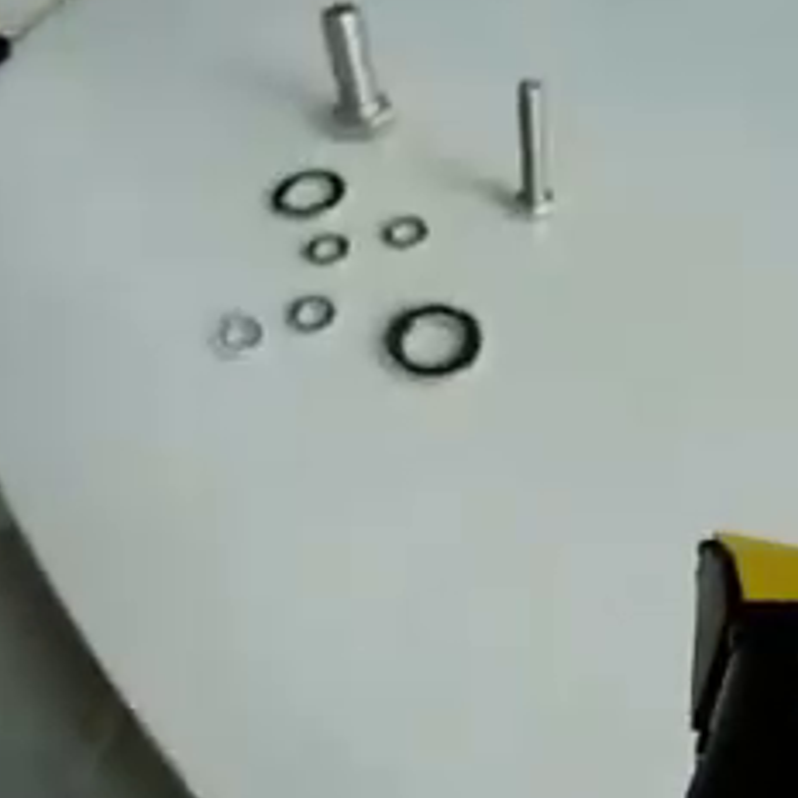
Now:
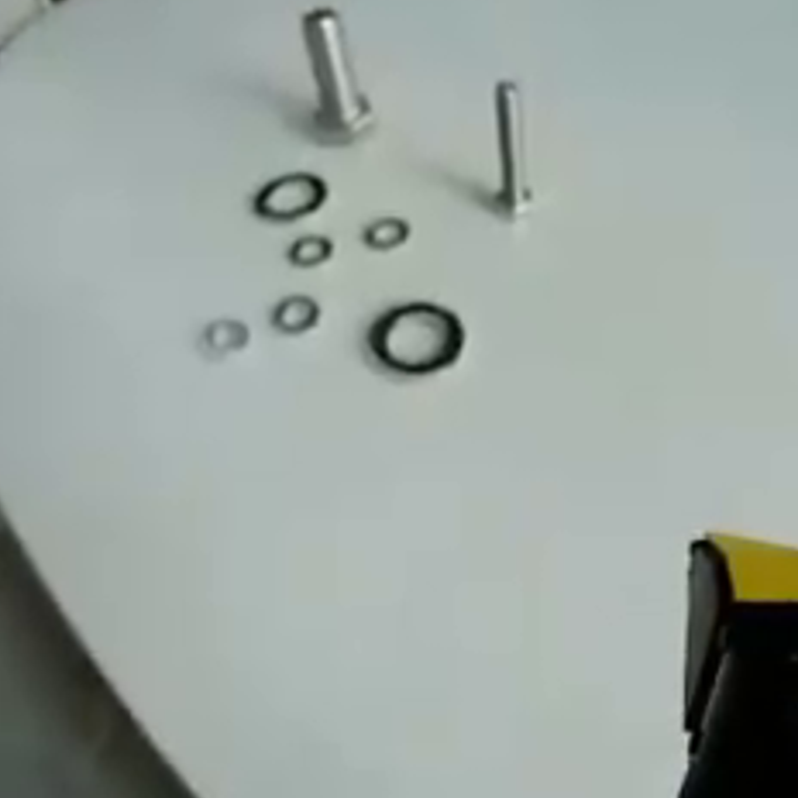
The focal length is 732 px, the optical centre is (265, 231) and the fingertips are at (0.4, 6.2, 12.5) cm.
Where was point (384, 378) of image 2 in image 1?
[400, 380]
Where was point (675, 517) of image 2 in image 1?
[692, 525]
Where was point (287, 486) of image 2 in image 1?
[296, 488]
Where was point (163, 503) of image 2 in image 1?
[170, 502]
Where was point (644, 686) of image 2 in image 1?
[652, 689]
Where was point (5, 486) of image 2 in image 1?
[12, 482]
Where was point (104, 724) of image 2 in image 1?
[109, 726]
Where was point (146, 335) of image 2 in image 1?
[161, 330]
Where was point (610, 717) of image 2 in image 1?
[619, 732]
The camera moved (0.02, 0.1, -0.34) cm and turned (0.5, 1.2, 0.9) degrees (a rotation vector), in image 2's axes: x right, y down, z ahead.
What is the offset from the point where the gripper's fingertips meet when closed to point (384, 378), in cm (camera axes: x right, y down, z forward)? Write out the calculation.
Same point in image 1: (400, 380)
Lens distortion: small
Without the rotation = (400, 380) rotated by (-0.5, -1.2, -0.9) degrees = (387, 384)
Shift in y = 384 - 378 = 6 px, too small to triangulate
Estimated depth ~ 24.9 cm
Right of the camera = (x - centre x) * depth / focal length = (384 - 265) * 24.9 / 732 = 4.0 cm
Down from the camera = (y - centre y) * depth / focal length = (378 - 231) * 24.9 / 732 = 5.0 cm
Offset = (right, down, depth) - fingertips = (4.0, 5.0, 24.9) - (0.4, 6.2, 12.5) = (3.6, -1.2, 12.4) cm
Would closing now pinch that exact spot? no
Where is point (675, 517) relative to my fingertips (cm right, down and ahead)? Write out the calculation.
Same point in image 1: (692, 525)
Lens distortion: too large to triangulate
Estimated depth ~ 17.9 cm
Right of the camera ~ 12.1 cm
Down from the camera ~ 8.4 cm
Offset = (right, down, depth) - fingertips = (12.1, 8.4, 17.9) - (0.4, 6.2, 12.5) = (11.7, 2.2, 5.4) cm
Would closing now pinch that exact spot? no
